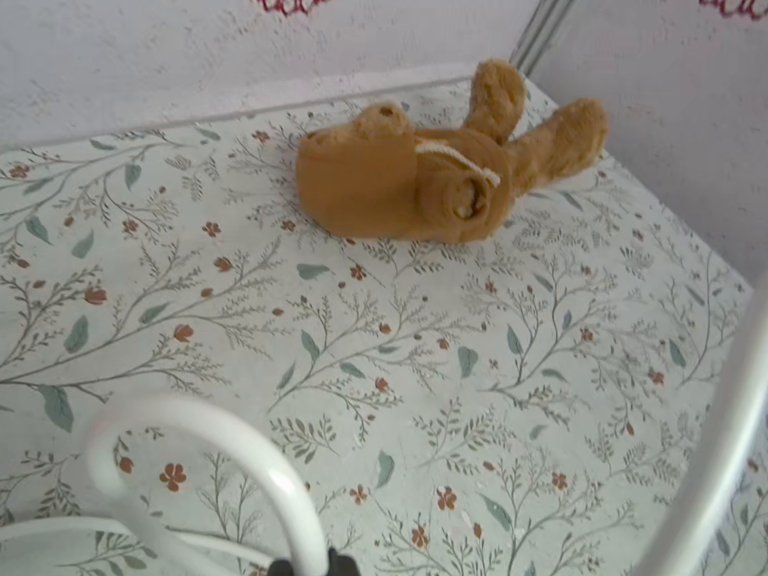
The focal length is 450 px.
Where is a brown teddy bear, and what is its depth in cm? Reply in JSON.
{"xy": [388, 179], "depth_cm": 38.5}
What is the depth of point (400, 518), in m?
0.315
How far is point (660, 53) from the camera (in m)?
0.628
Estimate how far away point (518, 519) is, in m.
0.333
